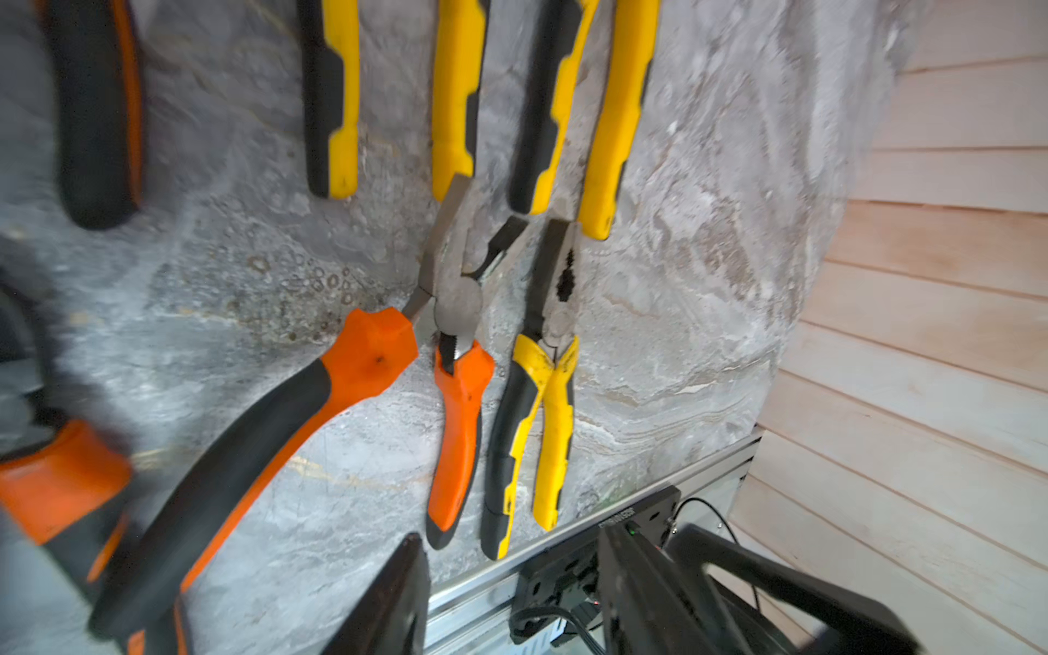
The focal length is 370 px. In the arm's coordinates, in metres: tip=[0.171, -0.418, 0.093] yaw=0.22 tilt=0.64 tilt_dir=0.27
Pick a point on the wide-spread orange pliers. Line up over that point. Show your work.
Wide-spread orange pliers: at (456, 308)
Spot straight below the gripper: (401, 397)
Error right in the image ≈ 0.018 m
Error up in the image ≈ 0.039 m
Image right, in the arm's axes = (cos(yaw), sin(yaw)) = (cos(0.22), sin(0.22)) = (0.976, 0.218)
Image up, in the arm's axes = (-sin(yaw), cos(yaw)) = (-0.218, 0.976)
Move = error right · image right + error up · image up = 0.018 · (0.976, 0.218) + 0.039 · (-0.218, 0.976) = (0.009, 0.042) m
Goal = tip + move = (0.171, -0.418) + (0.009, 0.042) = (0.180, -0.376) m
Distance to move = √(0.009² + 0.042²) = 0.043 m
Lined up to begin with (within 0.02 m)? 0.043 ≥ 0.02, so no
